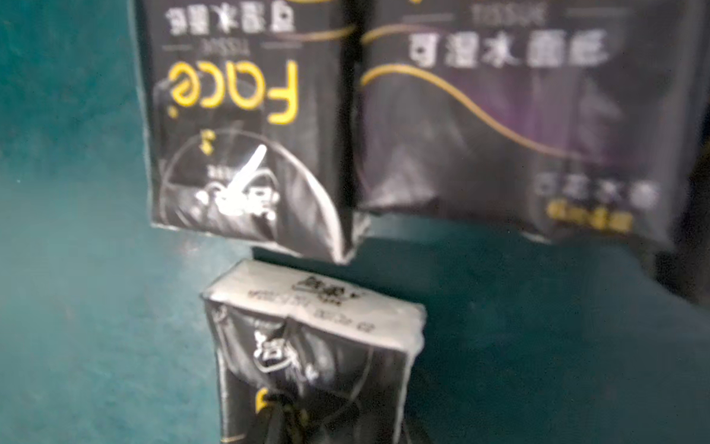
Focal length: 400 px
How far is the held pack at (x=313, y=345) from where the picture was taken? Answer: 7.8 centimetres
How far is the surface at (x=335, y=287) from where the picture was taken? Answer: 9.3 centimetres
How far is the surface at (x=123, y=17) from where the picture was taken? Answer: 9.7 centimetres
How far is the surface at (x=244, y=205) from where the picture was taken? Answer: 7.2 centimetres
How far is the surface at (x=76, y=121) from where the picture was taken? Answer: 10.8 centimetres
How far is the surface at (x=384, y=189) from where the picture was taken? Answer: 6.6 centimetres
